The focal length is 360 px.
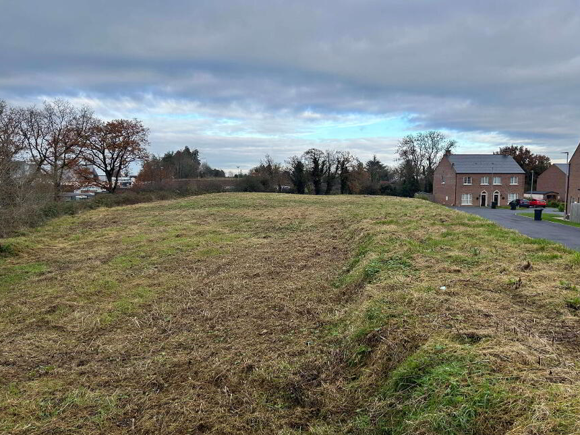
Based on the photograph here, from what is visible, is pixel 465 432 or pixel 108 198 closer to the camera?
pixel 465 432

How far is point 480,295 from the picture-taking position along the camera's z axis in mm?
5008

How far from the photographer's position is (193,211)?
2352 centimetres

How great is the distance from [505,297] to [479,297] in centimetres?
41

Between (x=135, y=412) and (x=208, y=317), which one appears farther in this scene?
(x=208, y=317)

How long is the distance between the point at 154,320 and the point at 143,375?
6.00 ft

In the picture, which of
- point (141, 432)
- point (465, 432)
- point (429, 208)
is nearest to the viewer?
point (465, 432)

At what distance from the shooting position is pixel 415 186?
61.8 m

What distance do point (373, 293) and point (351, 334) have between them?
1.06 meters

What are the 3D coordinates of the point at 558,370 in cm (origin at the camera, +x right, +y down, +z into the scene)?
(218, 125, 297)

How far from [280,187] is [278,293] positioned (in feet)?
162

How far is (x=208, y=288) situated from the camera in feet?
25.0

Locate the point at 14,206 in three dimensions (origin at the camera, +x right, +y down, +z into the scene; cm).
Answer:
(-1230, -51, 1626)

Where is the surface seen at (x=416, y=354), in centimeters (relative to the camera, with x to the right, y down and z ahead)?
(123, 133, 354)

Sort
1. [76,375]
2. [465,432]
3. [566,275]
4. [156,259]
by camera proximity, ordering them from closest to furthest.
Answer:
[465,432]
[76,375]
[566,275]
[156,259]

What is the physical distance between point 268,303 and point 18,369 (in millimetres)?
3598

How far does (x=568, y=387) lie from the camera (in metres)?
2.70

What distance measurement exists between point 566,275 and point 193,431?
19.1ft

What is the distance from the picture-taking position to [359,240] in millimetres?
10581

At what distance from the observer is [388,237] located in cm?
960

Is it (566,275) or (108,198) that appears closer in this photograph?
(566,275)

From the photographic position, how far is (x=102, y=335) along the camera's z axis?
5557 millimetres

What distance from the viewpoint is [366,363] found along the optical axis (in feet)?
13.1
